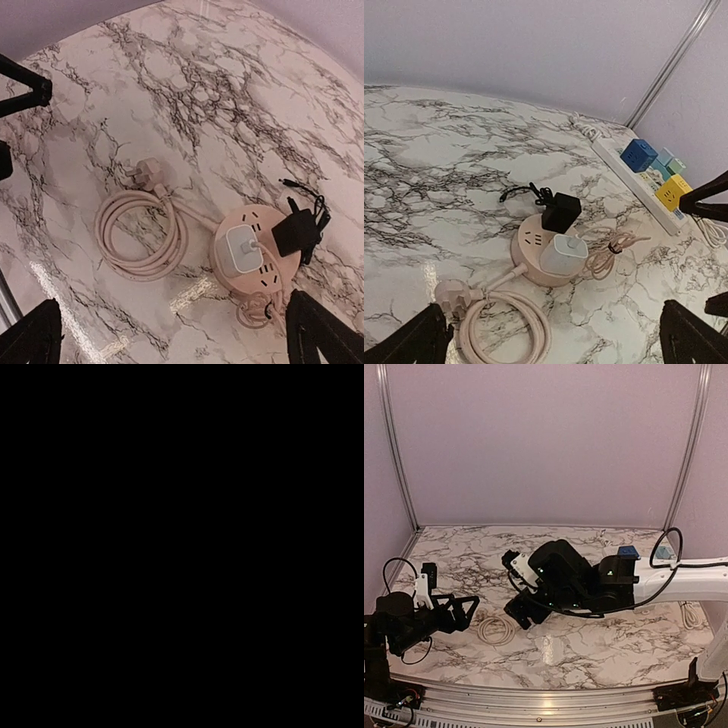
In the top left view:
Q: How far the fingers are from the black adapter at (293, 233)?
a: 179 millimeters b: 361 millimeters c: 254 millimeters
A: a
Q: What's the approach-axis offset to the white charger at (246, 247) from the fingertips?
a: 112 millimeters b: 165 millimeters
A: a
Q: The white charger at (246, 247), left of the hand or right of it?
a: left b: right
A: b
